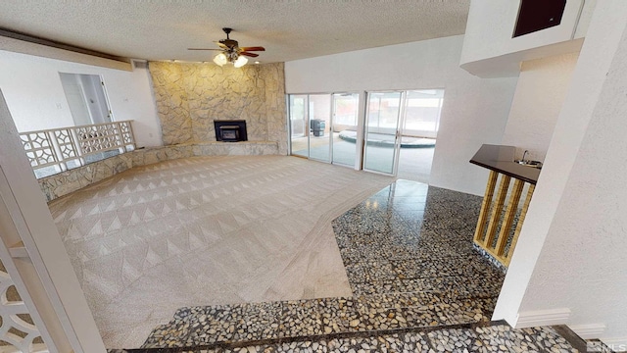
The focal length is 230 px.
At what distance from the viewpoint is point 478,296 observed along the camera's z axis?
1.82 metres

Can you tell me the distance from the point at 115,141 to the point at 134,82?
159 centimetres

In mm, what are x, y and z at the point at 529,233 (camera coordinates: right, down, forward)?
(1059, 281, 1123)

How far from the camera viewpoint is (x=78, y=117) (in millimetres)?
6570

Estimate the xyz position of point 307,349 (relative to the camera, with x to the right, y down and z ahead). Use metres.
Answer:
(-0.03, 0.91, 1.20)

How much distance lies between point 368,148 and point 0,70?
27.8ft

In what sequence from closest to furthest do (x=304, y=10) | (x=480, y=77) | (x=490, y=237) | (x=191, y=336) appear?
(x=191, y=336), (x=490, y=237), (x=304, y=10), (x=480, y=77)

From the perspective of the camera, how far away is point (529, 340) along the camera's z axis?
117cm

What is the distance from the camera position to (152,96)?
615 centimetres

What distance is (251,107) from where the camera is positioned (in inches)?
273

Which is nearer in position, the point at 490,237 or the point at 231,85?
the point at 490,237

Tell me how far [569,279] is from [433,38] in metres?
4.00

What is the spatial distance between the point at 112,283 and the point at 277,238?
1614mm

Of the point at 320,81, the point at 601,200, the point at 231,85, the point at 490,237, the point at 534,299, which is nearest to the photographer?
the point at 601,200

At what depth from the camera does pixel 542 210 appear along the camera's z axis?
106cm

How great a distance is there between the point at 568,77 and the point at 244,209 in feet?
13.4

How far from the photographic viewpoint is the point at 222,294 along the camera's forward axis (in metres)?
2.02

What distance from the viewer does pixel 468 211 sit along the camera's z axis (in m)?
3.40

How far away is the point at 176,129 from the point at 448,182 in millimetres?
7134

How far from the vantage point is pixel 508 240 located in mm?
2600

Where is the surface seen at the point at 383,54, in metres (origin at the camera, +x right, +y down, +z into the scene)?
(1.37, -2.39, 4.49)

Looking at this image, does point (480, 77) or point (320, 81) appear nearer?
point (480, 77)

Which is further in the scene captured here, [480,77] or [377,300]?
[480,77]
